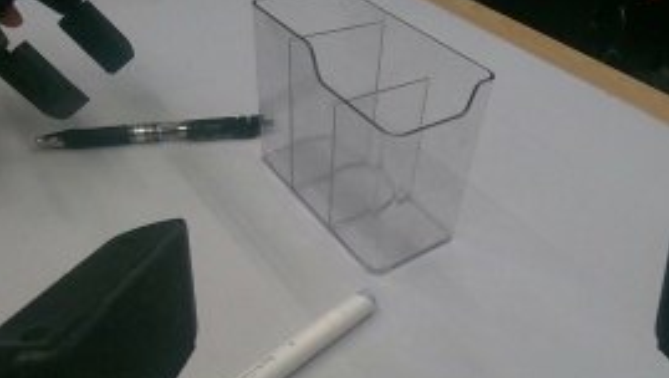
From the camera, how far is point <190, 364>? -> 23.4 cm
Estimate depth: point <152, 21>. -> 51.9 cm
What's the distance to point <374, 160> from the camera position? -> 24.2 cm
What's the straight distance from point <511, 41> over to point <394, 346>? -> 44.8 cm
